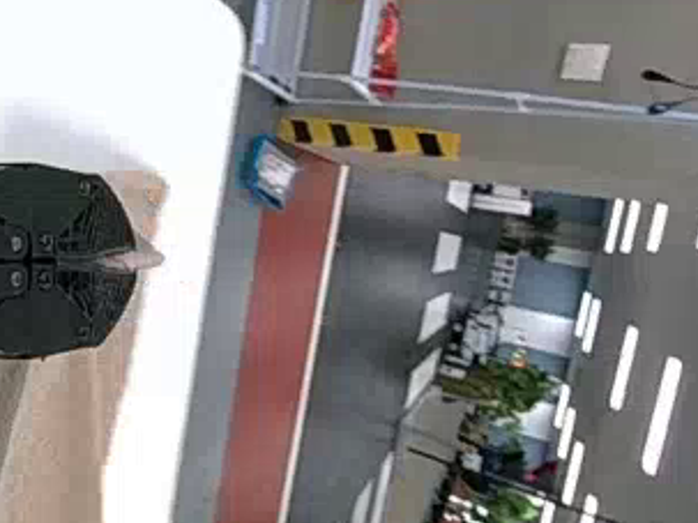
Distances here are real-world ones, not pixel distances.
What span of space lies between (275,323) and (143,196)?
2.257 meters

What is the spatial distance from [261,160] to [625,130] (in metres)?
1.296

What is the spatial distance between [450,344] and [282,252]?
24.029ft

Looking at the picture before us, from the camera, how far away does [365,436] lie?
497.4 cm

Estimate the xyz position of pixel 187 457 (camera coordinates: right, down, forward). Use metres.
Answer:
(-0.690, 0.838, 2.067)

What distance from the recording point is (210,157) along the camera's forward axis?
0.531 m

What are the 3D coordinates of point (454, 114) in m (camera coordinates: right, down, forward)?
(0.388, -0.550, 1.904)

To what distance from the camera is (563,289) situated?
577.69 inches

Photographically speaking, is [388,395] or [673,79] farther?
[388,395]

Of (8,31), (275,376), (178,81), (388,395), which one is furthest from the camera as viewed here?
(388,395)

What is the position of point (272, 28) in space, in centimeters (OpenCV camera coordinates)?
(-30.2, -91.5, 193.2)

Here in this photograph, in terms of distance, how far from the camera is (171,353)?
0.537 m

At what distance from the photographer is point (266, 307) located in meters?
2.499

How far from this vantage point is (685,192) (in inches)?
77.88

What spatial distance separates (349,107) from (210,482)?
181.6cm

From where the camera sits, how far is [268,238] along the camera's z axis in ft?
7.820

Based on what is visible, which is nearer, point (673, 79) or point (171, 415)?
point (171, 415)

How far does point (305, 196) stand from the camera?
2.683 meters

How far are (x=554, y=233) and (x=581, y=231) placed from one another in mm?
735

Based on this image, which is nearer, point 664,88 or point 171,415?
point 171,415

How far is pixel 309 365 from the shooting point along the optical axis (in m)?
3.237

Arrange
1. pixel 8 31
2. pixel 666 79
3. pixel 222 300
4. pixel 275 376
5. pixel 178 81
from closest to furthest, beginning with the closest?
pixel 8 31
pixel 178 81
pixel 666 79
pixel 222 300
pixel 275 376

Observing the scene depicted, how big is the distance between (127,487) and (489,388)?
8.936 m
